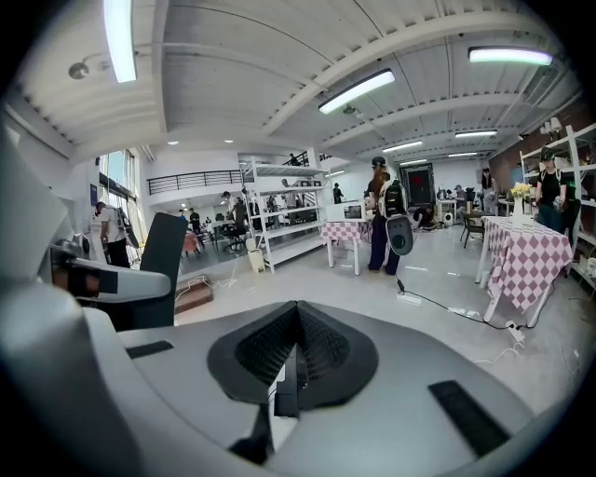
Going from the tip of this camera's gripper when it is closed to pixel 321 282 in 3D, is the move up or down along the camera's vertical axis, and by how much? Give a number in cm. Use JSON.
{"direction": "down", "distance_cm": 60.0}

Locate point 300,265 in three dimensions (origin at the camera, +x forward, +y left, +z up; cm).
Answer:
(251.3, -3.1, -55.8)

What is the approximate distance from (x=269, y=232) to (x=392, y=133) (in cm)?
440.0

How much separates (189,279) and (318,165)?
3.99 meters

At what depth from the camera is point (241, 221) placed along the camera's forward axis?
10.914 feet

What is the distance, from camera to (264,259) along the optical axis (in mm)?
2645

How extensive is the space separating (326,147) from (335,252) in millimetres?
3148

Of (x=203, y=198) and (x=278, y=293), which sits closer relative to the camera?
(x=278, y=293)

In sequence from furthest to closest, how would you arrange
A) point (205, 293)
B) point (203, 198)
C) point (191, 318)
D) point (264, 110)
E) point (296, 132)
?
point (203, 198), point (296, 132), point (264, 110), point (205, 293), point (191, 318)

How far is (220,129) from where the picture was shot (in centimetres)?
215.4

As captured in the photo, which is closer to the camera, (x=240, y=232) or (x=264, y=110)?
(x=264, y=110)

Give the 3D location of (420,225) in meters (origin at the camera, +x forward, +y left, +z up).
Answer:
(3.487, -3.706, 0.286)

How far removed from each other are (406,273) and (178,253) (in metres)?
2.25

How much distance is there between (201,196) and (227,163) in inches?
93.17

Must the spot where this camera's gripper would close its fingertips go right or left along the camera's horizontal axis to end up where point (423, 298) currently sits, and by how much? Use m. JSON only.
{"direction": "right", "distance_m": 1.306}

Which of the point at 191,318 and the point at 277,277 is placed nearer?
the point at 191,318

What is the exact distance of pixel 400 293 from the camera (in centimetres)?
128.8

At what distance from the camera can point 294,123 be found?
8.529 feet

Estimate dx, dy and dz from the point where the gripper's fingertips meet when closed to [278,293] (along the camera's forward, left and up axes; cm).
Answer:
(165.9, 25.3, -70.8)

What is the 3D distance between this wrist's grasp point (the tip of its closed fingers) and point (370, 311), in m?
1.46

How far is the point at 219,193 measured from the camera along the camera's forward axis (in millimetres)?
7036

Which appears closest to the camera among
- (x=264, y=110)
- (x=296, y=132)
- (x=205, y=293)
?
(x=205, y=293)

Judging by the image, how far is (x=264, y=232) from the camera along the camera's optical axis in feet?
7.51

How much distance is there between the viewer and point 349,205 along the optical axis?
1.71 metres

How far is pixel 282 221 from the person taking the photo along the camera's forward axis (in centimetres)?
635.4

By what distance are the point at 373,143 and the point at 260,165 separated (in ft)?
13.11

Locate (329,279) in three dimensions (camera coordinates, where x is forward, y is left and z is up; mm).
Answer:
(1933, -437, -625)
